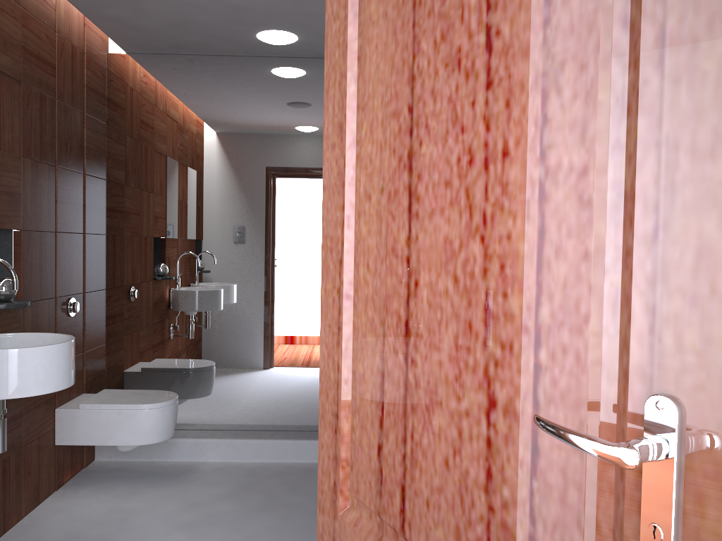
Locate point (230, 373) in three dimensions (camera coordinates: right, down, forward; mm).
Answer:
(-765, 608, 3679)

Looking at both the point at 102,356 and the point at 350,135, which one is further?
the point at 102,356

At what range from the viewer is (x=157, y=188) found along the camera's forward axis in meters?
3.63

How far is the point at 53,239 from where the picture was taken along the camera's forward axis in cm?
300

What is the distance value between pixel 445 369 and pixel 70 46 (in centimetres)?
315

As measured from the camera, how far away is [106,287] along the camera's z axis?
3.65 m

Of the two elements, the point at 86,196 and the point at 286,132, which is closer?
the point at 86,196

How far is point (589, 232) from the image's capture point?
19.8 inches

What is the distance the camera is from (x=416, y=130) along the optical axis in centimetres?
74

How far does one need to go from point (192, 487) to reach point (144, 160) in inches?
72.3

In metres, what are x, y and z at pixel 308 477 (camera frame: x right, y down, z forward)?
(-0.28, 1.10, 3.32)

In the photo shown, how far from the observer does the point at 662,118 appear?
17.3 inches

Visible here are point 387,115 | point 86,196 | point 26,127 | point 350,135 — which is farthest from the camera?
point 86,196

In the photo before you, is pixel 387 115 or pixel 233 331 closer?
pixel 387 115

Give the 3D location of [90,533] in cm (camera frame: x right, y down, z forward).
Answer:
(-114, 111, 263)

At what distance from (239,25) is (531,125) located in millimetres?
2891

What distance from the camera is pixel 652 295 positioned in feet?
1.46

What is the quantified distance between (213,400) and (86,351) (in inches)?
30.0

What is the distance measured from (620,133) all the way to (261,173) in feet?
10.8

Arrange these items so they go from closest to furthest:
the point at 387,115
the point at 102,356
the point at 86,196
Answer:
the point at 387,115 < the point at 86,196 < the point at 102,356

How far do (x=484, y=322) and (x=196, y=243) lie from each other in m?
3.22

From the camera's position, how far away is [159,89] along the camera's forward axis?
3.61m

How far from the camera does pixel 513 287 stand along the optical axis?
1.92ft
